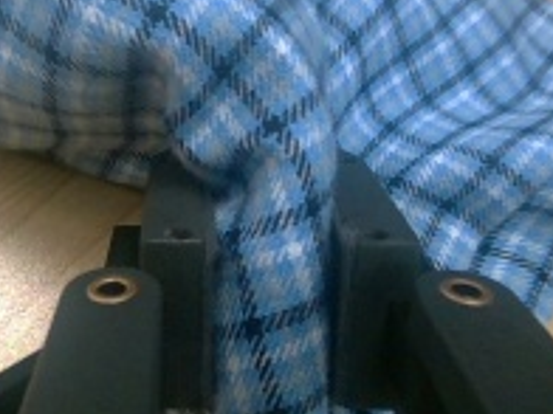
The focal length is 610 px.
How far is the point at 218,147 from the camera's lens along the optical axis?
80mm

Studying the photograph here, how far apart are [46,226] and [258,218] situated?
0.180ft

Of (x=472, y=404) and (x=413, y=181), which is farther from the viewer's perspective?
(x=413, y=181)

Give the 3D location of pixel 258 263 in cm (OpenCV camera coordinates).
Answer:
(-0.3, 0.7, 7.9)

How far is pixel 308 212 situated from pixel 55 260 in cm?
5.7

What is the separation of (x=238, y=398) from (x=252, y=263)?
18 mm

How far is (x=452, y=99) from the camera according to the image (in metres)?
0.13

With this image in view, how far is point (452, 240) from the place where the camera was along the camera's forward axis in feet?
0.37

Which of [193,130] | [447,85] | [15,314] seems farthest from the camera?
[447,85]

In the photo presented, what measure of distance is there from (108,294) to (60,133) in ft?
0.10

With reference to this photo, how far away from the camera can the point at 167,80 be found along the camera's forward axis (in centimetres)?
7.7

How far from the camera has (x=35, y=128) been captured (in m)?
0.09

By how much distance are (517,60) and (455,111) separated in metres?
0.02

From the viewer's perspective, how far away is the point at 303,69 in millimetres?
80

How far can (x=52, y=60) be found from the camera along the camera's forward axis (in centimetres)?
7.5

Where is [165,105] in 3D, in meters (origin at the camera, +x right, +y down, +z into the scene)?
(-0.015, -0.014, 0.081)

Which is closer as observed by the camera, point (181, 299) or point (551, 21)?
point (181, 299)

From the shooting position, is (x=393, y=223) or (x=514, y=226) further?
(x=514, y=226)

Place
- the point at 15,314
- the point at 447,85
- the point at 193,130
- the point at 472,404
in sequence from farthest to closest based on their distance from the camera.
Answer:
the point at 447,85
the point at 15,314
the point at 193,130
the point at 472,404

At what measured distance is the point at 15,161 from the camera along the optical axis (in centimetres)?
11.8

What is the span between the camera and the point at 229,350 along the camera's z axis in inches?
3.17

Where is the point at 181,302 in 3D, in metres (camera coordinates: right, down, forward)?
(-0.012, 0.012, 0.074)
